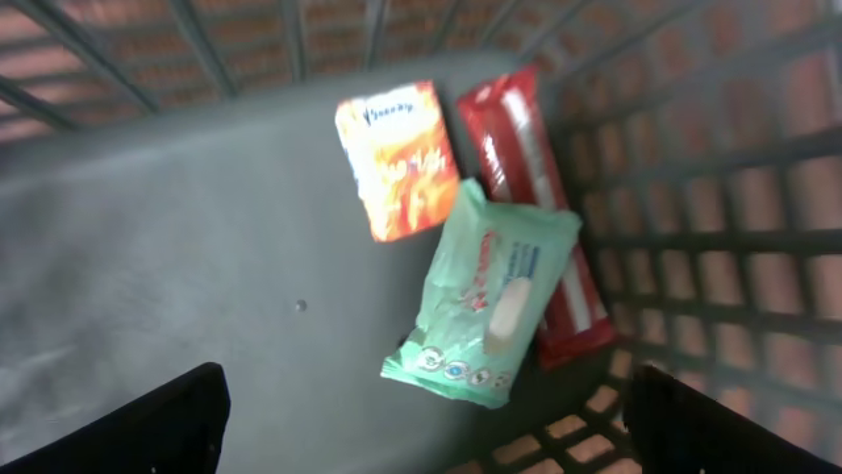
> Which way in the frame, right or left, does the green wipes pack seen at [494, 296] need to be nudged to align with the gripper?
Left.
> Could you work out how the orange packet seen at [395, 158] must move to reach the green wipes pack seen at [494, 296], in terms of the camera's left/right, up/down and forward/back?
5.2 centimetres right, 7.2 centimetres down and 1.2 centimetres forward.
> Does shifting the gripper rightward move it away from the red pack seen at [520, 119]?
Nope.
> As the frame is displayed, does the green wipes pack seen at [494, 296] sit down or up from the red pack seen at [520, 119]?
Down.
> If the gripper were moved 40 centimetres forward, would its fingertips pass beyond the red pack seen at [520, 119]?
Yep.
